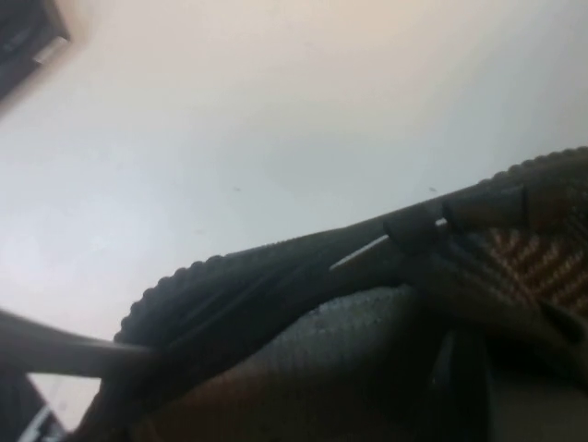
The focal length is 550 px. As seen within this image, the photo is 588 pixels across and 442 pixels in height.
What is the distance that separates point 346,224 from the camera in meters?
0.447

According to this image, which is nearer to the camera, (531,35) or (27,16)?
(531,35)

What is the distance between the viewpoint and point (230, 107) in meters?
0.519

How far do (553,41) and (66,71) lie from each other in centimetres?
48.4

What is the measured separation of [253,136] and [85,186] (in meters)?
0.190

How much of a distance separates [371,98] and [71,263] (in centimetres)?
32.8

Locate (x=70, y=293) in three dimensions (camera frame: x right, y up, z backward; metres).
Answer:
(-0.216, -0.070, -0.538)

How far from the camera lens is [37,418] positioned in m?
0.517

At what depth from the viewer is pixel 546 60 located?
41.8 cm

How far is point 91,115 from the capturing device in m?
0.584

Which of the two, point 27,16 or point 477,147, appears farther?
point 27,16

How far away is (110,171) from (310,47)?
9.11 inches

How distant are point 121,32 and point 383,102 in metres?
0.308

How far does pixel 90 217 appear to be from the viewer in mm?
551

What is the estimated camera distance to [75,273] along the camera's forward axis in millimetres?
542

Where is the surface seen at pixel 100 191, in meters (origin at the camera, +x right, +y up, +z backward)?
(-0.194, 0.029, -0.555)

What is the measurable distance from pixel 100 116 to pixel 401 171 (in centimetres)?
32.6

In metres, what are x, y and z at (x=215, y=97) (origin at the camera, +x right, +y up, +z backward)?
(-0.074, 0.117, -0.528)

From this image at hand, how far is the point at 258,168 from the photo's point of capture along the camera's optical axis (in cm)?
49.1

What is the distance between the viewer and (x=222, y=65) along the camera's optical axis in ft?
1.752
